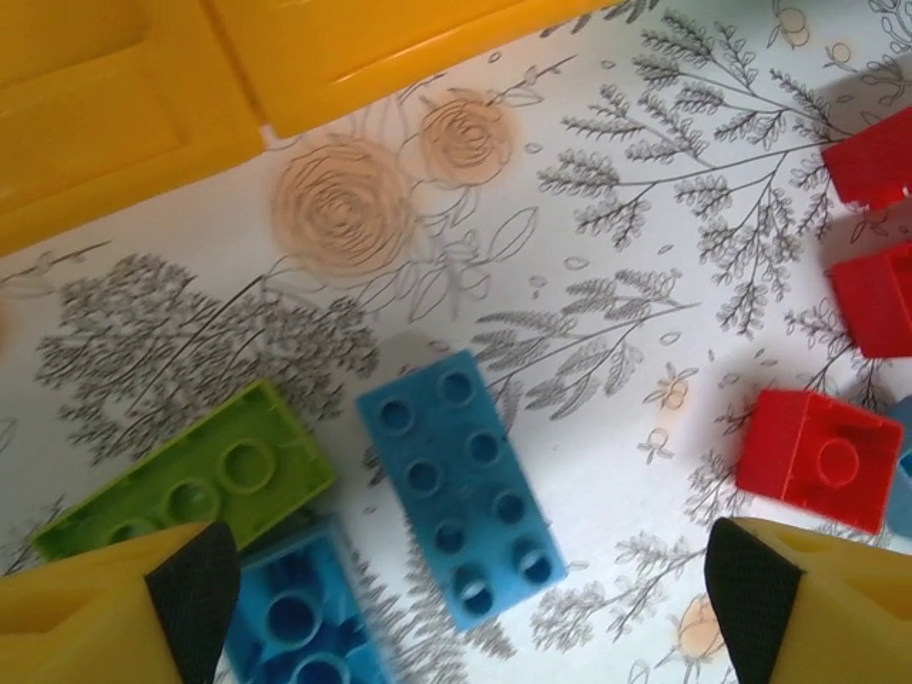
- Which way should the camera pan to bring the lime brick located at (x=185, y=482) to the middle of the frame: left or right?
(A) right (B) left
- B
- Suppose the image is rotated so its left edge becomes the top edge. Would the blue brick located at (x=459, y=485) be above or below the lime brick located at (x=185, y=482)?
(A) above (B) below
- B
